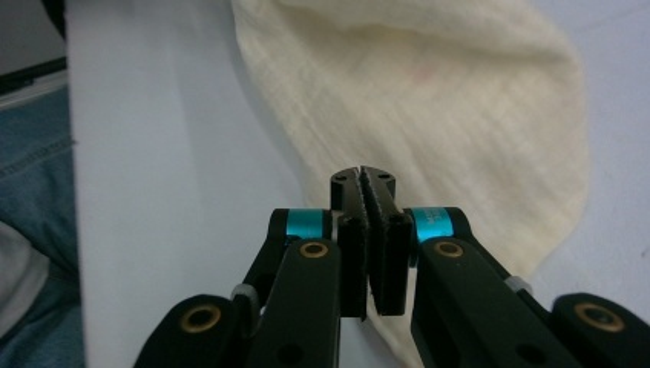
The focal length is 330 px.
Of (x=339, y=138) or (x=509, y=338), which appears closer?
(x=509, y=338)

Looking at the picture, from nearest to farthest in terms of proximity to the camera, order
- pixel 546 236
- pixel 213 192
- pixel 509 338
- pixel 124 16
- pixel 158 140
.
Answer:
pixel 509 338 → pixel 546 236 → pixel 213 192 → pixel 158 140 → pixel 124 16

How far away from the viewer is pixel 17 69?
1.179 metres

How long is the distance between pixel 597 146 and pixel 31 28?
181.1 cm

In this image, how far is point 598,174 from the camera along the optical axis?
140 mm

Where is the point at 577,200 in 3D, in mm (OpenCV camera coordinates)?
(103, 6, 135)

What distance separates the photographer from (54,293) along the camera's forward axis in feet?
0.894

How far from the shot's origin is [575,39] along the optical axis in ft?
0.592

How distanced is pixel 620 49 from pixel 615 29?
0.054ft

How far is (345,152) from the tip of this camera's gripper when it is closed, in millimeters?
46

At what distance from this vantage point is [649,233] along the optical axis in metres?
0.125

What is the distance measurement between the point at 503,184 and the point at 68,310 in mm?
330

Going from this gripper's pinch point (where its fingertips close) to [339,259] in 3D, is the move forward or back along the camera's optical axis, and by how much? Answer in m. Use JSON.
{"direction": "back", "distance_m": 0.046}

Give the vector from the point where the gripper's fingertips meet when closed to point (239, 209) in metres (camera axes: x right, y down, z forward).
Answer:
(-0.046, 0.002, 0.033)

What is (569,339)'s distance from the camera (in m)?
0.052

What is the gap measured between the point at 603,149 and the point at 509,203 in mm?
53

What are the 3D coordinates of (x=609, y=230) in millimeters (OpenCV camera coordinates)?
(110, 18, 127)

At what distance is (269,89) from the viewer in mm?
181

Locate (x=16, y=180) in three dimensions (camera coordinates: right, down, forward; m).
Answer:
(-0.268, -0.004, 0.288)

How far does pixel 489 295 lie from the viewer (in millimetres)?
56

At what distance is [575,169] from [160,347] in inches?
6.48

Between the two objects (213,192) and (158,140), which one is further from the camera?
(158,140)

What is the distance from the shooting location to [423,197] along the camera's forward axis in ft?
0.449

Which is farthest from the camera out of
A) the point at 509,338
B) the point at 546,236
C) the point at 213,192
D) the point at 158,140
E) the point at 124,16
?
the point at 124,16

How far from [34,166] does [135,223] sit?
9.02 inches

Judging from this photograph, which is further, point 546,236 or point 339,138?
point 339,138

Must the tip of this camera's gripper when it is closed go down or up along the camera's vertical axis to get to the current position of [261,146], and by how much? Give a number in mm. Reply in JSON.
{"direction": "up", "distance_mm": 27}
